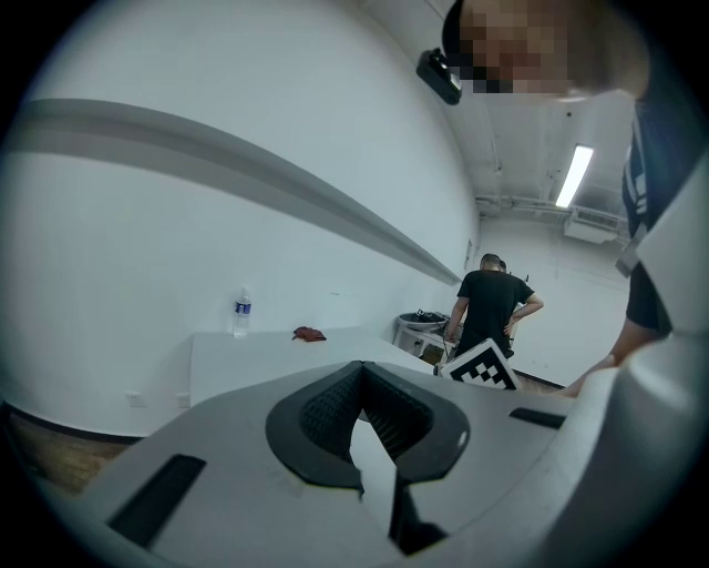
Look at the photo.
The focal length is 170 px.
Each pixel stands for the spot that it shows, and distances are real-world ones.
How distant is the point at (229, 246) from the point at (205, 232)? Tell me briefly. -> 0.11m or so.
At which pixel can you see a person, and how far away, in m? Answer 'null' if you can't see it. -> (487, 311), 0.98m
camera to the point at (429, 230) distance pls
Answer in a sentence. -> That's 1.33m.
